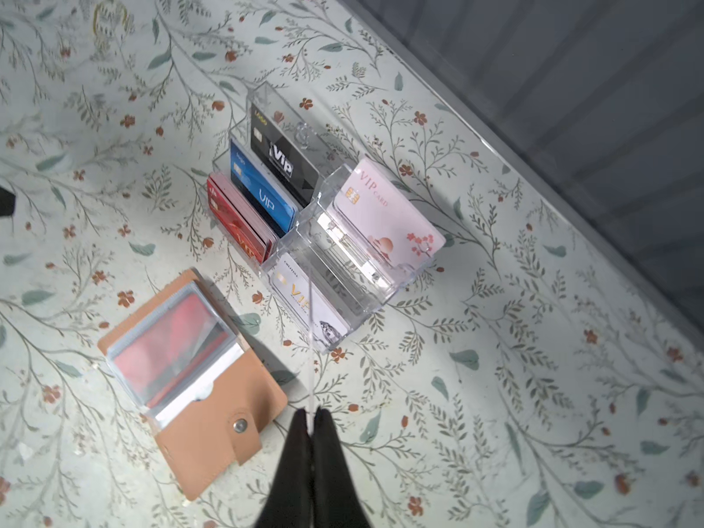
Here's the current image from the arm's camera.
The z-distance from the camera to the spot at (280, 345) is 290 millimeters.
The z-distance from the camera to the spot at (566, 37) is 321 millimeters.
The z-distance from the camera to the spot at (64, 219) is 273 millimeters.
The z-distance from the camera to the spot at (437, 416) is 303 millimeters.
The z-distance from the camera to the spot at (356, 88) is 385 millimeters.
